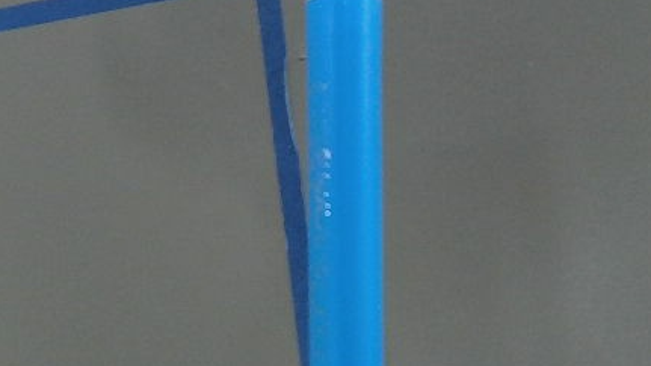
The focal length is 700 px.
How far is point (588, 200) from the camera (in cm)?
27.0
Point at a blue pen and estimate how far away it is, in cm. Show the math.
Pixel: (343, 8)
Edge pixels: (308, 243), (381, 242)
Span in pixels = sqrt((381 - 308)**2 + (243 - 242)**2) = 73 px
Actual span ~ 1.4 cm
Distance = focal length * actual span / span in pixels = 700 * 1.4 / 73 = 13.4 cm
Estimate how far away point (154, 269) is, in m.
0.304
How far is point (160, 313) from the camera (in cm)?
30.5
